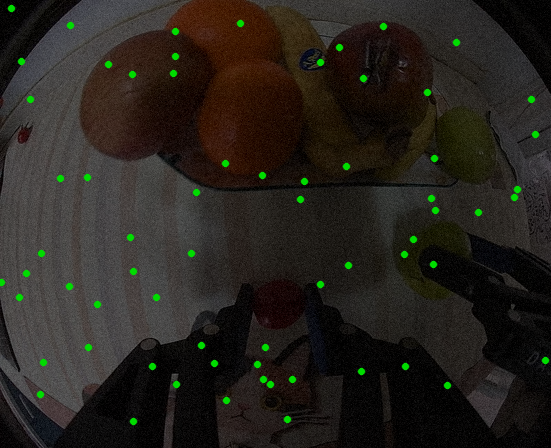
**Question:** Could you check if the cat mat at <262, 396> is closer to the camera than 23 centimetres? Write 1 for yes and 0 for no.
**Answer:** 1

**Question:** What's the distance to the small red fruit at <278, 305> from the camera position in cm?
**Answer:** 10.6 centimetres

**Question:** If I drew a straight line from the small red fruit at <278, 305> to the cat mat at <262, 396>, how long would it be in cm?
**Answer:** 8.2 centimetres

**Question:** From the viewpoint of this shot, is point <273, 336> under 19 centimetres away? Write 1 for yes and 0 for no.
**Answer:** 1

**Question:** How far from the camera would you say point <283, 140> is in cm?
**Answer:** 8.7 centimetres

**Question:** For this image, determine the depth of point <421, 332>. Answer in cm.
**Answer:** 13.6 centimetres

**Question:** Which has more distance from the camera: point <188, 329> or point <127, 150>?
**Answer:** point <188, 329>

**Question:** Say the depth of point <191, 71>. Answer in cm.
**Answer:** 6.3 centimetres

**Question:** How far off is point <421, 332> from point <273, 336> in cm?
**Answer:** 12.9 centimetres

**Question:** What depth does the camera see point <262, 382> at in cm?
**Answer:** 12.2 centimetres

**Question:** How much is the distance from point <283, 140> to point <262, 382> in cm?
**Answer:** 15.0 centimetres

